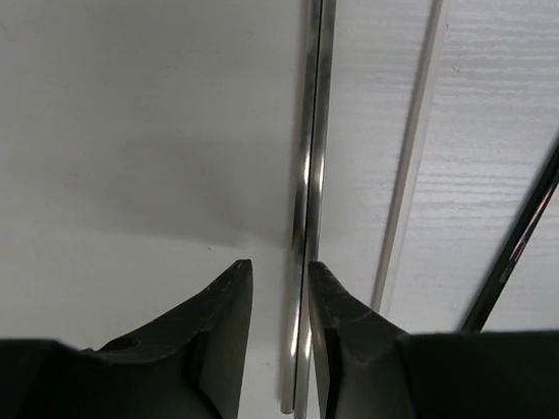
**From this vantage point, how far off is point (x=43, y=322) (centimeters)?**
19.3 cm.

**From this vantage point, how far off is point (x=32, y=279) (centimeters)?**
18.0 cm.

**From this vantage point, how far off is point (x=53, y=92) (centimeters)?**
13.8 cm.

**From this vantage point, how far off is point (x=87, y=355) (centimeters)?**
4.0 cm.

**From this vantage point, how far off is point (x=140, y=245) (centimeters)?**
16.6 cm.

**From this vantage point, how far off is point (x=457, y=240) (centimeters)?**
15.1 cm.

